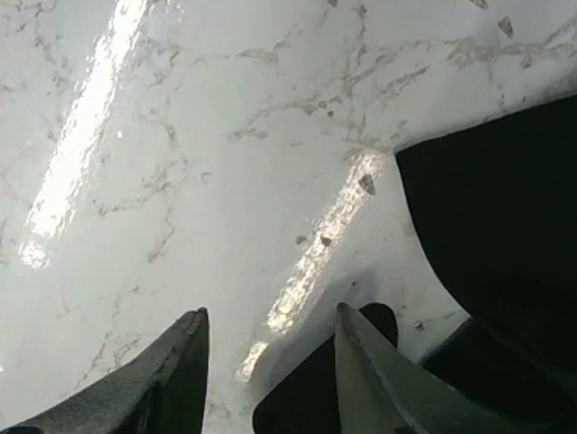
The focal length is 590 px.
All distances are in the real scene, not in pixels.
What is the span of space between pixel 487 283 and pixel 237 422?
15.1 centimetres

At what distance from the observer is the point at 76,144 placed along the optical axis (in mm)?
260

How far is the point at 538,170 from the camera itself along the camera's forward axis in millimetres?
277

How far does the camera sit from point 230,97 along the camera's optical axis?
261 mm

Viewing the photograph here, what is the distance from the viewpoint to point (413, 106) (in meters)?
0.271

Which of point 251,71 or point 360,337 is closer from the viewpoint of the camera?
point 360,337

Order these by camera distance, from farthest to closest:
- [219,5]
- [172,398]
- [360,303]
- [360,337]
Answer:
[360,303], [219,5], [360,337], [172,398]

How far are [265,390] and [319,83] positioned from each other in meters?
0.161

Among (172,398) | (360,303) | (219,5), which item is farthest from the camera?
(360,303)

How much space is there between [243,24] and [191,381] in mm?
177

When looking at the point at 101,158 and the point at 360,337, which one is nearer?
the point at 360,337

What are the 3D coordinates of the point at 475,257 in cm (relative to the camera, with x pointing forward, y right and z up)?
(28.1, 8.8, -2.0)

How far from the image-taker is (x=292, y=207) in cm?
28.0

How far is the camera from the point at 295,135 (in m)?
0.269

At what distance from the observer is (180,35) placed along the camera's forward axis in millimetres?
250

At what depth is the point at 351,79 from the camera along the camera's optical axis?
0.865 feet

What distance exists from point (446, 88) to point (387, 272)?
92 mm

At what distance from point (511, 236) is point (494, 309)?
35 mm

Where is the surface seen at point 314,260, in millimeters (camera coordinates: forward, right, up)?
(290, 13, -22)

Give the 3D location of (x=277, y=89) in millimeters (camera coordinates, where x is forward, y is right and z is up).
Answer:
(262, -5, 55)

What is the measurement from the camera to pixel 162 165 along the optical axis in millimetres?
267

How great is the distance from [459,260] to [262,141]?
0.109 meters

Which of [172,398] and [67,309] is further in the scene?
[67,309]
